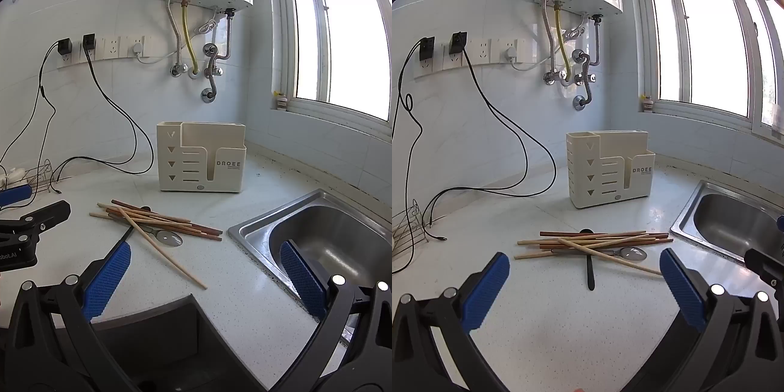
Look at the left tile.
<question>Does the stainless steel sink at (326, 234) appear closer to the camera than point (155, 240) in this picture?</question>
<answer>No.</answer>
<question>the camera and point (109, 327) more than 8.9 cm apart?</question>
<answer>Yes.</answer>
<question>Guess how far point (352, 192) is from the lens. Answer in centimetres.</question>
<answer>Roughly 43.1 cm from the viewpoint.</answer>
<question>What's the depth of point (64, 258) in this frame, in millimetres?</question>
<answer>258 mm or so.</answer>
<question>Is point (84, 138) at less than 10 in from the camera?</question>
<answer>No.</answer>
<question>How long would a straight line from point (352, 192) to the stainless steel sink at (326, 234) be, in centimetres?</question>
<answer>Best guess: 17.1 cm.</answer>
